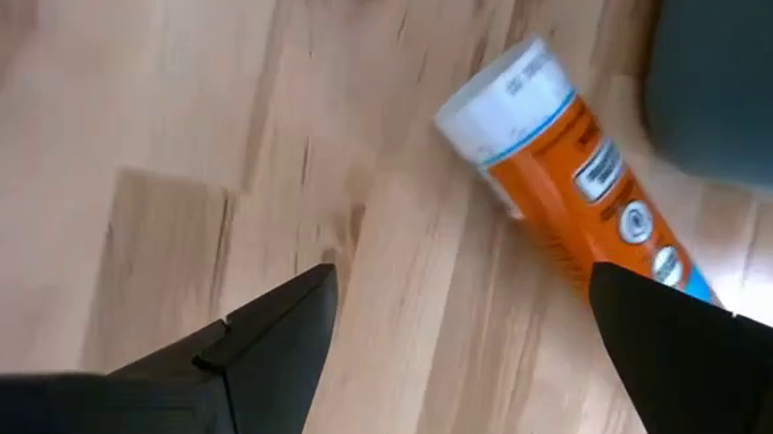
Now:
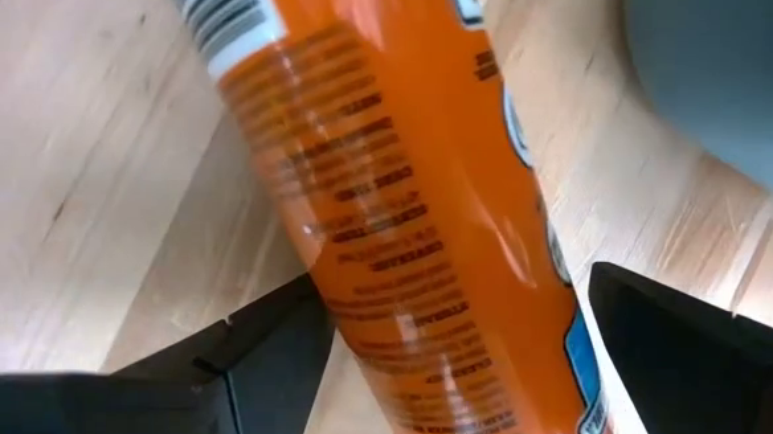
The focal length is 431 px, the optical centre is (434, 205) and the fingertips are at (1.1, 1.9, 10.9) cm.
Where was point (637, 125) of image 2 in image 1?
[667, 171]
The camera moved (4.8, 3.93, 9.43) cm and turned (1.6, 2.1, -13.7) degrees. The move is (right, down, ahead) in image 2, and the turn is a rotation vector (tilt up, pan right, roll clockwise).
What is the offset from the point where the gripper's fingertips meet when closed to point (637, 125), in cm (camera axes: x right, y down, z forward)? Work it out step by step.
Match in image 1: (667, 171)
Lens distortion: small
Corrected for the turn = (667, 171) rotated by (-1.6, -2.1, 13.7) degrees = (647, 237)
Disparity in y = 237 - 125 = 112 px
Pixels from centre = 237 - 205 = 32 px
Depth = (focal length · move down - pixels from centre · move ahead) / disparity = (431 · 3.93 - 32 · 9.43) / 112 = (1693.83 - 301.76) / 112 = 1392.07 / 112 = 12.4 cm
Right of the camera = (x - centre x) · depth / focal length = (637 - 434) · 12.4 / 431 = 5.8 cm
Down from the camera = (y - centre y) · depth / focal length = (125 - 205) · 12.4 / 431 = -2.3 cm
Offset = (right, down, depth) - fingertips = (5.8, -2.3, 12.4) - (1.1, 1.9, 10.9) = (4.7, -4.2, 1.5) cm
Between the fingers? no
